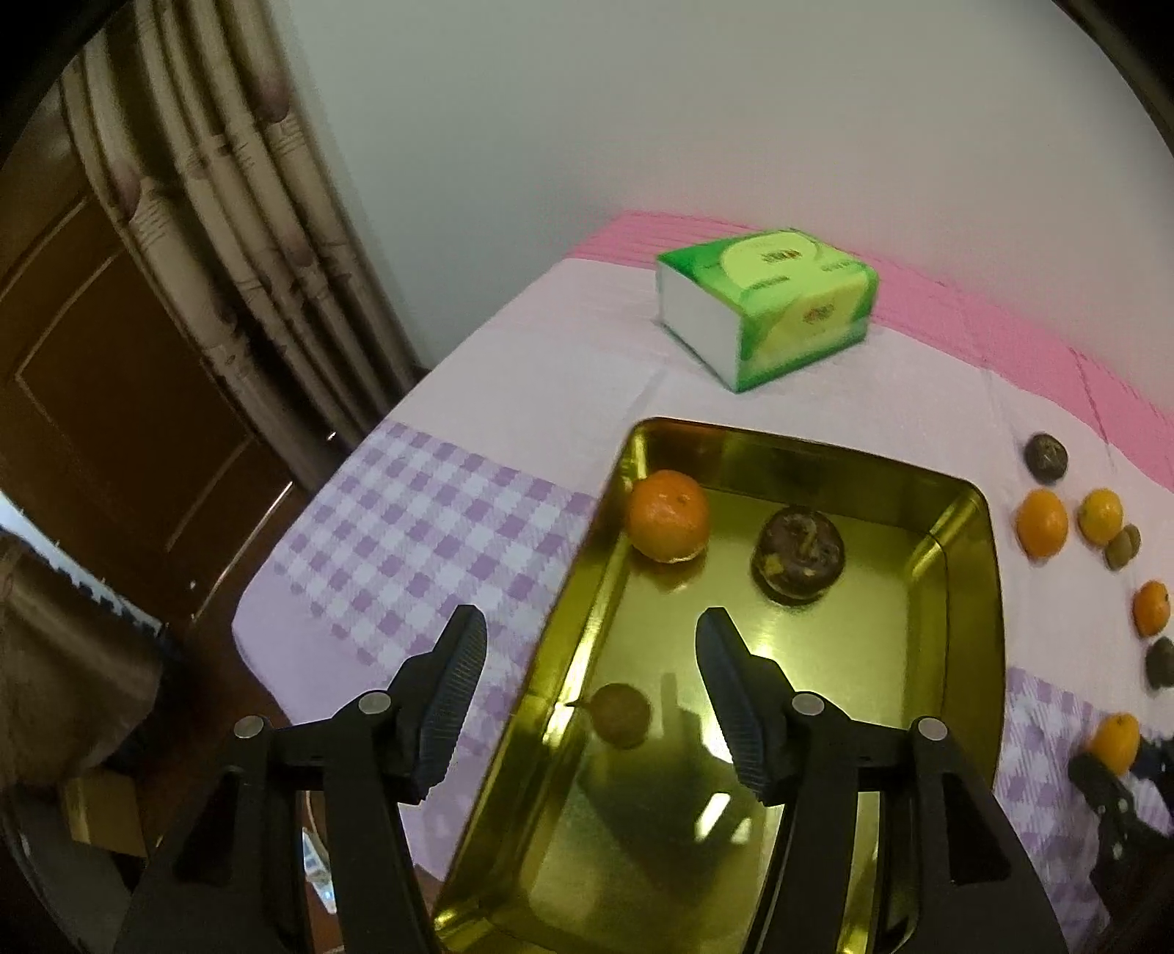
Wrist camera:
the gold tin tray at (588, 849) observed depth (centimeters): 14
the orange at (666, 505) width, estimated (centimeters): 4
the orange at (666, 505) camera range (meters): 0.19
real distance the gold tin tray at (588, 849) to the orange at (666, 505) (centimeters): 15
